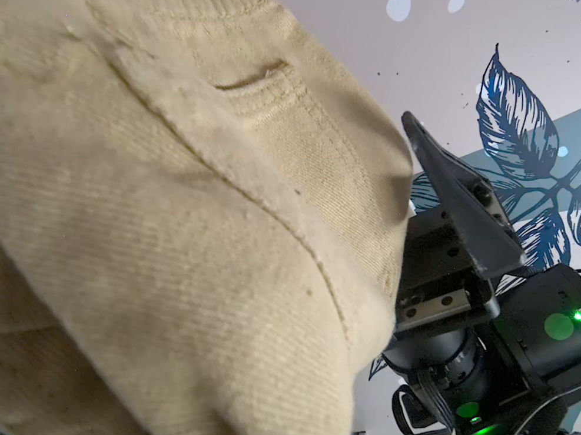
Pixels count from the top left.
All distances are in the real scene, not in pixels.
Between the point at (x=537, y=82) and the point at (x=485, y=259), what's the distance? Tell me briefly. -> Estimated: 288 millimeters.
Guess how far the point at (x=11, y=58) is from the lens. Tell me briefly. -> Maybe 68 millimeters.
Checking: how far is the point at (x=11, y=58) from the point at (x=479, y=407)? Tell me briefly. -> Close to 288 millimeters.
